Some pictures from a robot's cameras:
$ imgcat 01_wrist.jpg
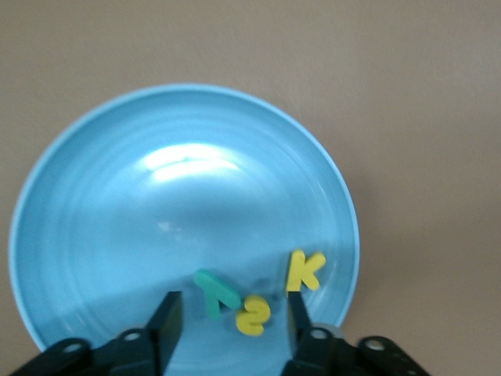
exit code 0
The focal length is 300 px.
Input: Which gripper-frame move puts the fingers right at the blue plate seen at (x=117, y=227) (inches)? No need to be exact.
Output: Left: 3 in, then up: 1 in, then forward: 1 in.
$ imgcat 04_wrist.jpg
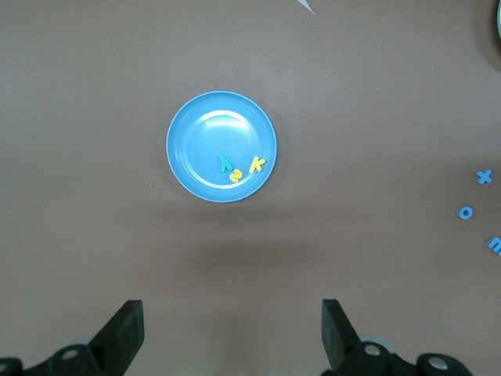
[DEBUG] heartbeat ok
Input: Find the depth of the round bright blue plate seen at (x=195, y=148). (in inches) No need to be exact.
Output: 22 in.
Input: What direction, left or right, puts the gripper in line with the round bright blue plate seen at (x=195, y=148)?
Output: Left.
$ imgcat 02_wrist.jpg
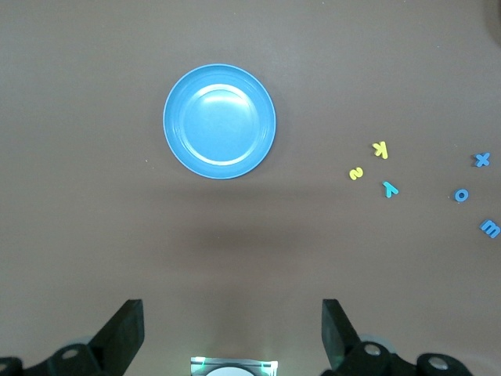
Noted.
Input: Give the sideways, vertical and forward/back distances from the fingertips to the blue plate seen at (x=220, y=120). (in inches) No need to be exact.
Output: Left: 2 in, then up: 6 in, then forward: 16 in.
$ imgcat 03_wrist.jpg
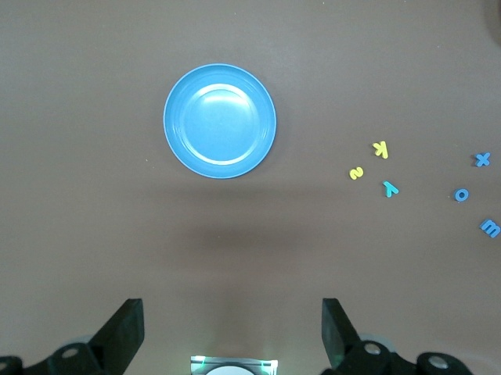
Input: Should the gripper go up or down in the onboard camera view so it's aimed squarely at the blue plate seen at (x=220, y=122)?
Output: Up.
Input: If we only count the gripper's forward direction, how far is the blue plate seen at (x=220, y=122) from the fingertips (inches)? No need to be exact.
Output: 16 in.
